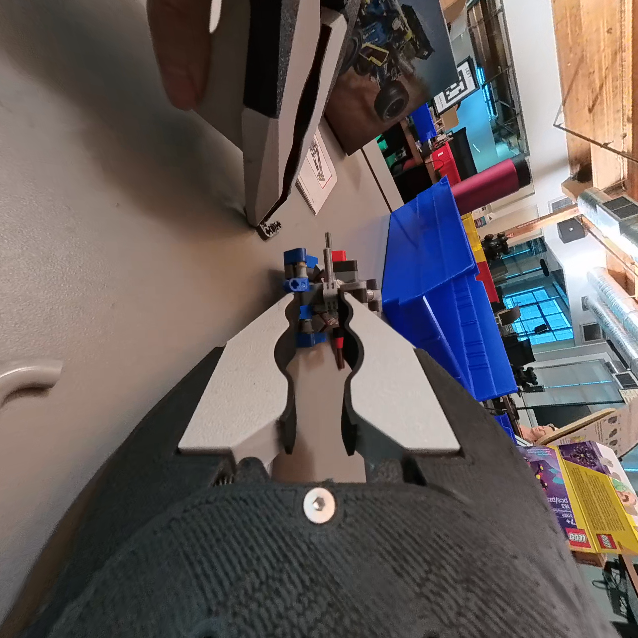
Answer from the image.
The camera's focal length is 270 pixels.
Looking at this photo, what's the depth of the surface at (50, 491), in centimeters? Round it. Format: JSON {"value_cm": 7}
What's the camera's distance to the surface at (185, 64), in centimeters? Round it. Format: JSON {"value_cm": 11}
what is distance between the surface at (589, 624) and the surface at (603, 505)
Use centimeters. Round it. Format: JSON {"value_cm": 50}
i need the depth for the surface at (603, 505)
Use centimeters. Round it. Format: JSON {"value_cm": 35}
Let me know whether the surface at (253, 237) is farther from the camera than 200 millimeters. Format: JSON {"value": false}
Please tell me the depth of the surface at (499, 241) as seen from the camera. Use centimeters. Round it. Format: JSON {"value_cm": 212}
